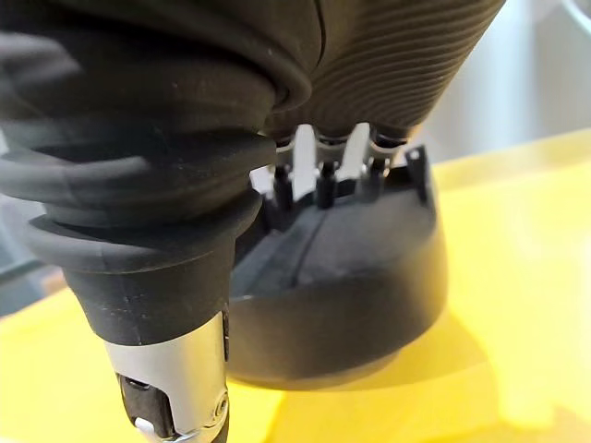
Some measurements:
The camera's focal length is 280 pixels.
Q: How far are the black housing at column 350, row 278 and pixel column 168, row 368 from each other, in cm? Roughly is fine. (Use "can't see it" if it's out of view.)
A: They're about 8 centimetres apart.
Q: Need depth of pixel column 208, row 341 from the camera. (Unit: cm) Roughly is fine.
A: That's 8 centimetres.
